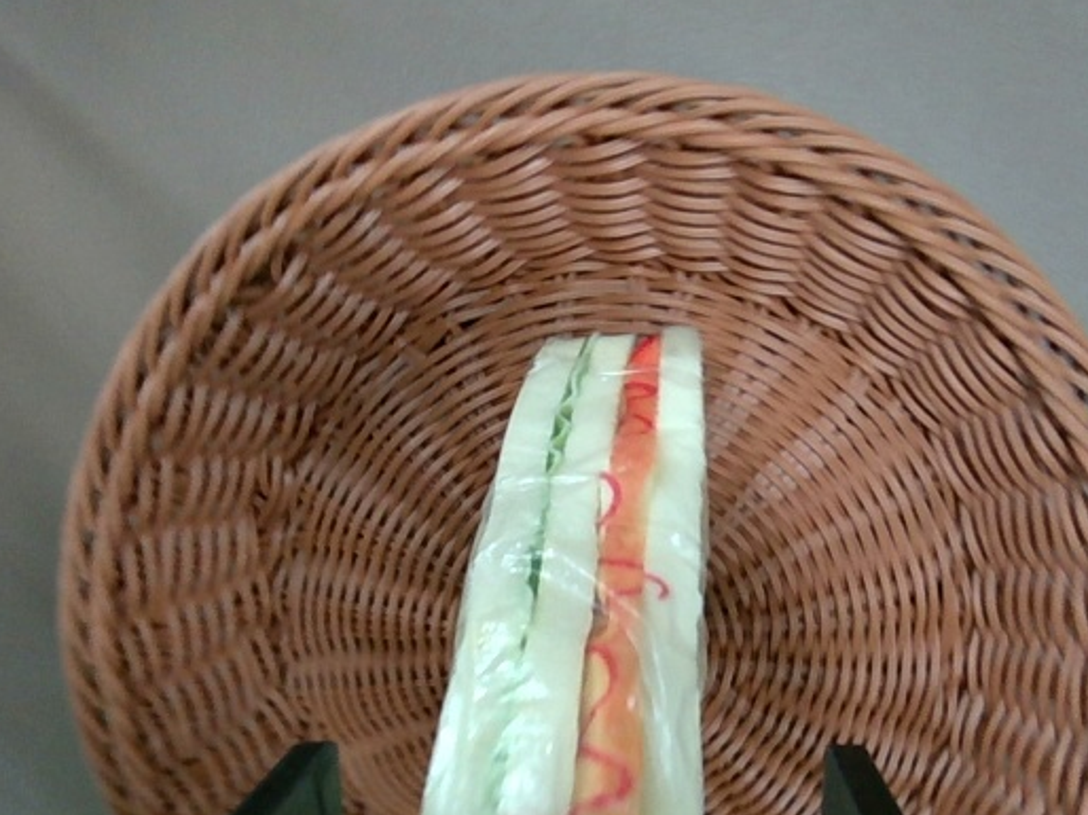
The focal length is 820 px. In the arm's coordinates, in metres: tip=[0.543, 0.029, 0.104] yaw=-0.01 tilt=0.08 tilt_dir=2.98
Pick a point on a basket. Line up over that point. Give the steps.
Basket: pixel (221, 504)
Where the gripper would land: (588, 756)
Gap right in the picture ≈ -0.120 m
Gap up in the picture ≈ 0.039 m
Picture right, in the arm's axes = (cos(yaw), sin(yaw)) = (cos(-0.01), sin(-0.01)) = (1.000, -0.010)
Picture up, in the arm's axes = (-sin(yaw), cos(yaw)) = (0.010, 1.000)
Move = gap right × picture right + gap up × picture up = -0.120 × (1.000, -0.010) + 0.039 × (0.010, 1.000) = (-0.120, 0.040) m
Goal = tip + move = (0.543, 0.029) + (-0.120, 0.040) = (0.423, 0.069) m
Distance to move = √((-0.120)² + 0.040²) = 0.126 m
Lined up before moving (within 0.02 m)? 0.126 ≥ 0.02, so no
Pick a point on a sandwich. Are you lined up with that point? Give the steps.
Sandwich: pixel (581, 653)
Where the gripper would land: (588, 756)
Gap right in the picture ≈ -0.002 m
Gap up in the picture ≈ 0.021 m
Picture right, in the arm's axes = (cos(yaw), sin(yaw)) = (cos(-0.01), sin(-0.01)) = (1.000, -0.010)
Picture up, in the arm's axes = (-sin(yaw), cos(yaw)) = (0.010, 1.000)
Move = gap right × picture right + gap up × picture up = -0.002 × (1.000, -0.010) + 0.021 × (0.010, 1.000) = (-0.002, 0.021) m
Goal = tip + move = (0.543, 0.029) + (-0.002, 0.021) = (0.541, 0.050) m
Distance to move = √((-0.002)² + 0.021²) = 0.021 m
Lined up (within 0.02 m)? 0.021 ≥ 0.02, so no
